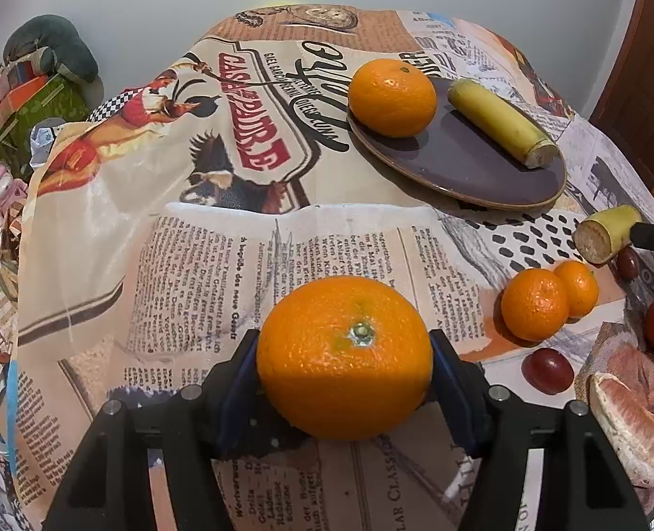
The real-world distance between the spot at pixel x=573, y=101 and the spot at pixel x=482, y=306 is approximately 90.1 in.
Depth-wise, of the spot at pixel x=157, y=365 and the spot at pixel x=573, y=101, the nearer is the spot at pixel x=157, y=365.
The z-distance from the camera to the spot at pixel x=576, y=107 is 50.8 in.
The photo places the spot at pixel x=432, y=299 at a depth of 5.4 in.
In this image, the depth of the spot at pixel x=342, y=128 is roughly 8.3 in.
The scene depth at the spot at pixel x=286, y=494 is 3.2 in.
Seen from the camera, the spot at pixel x=482, y=306 lies at a depth of 5.3 in.
